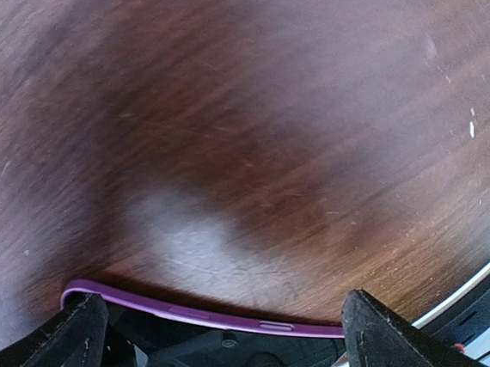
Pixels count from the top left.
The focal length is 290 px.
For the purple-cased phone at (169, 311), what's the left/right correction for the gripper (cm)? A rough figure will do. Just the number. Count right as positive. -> -2
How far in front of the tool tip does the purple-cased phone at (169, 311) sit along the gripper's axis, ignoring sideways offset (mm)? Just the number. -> 14
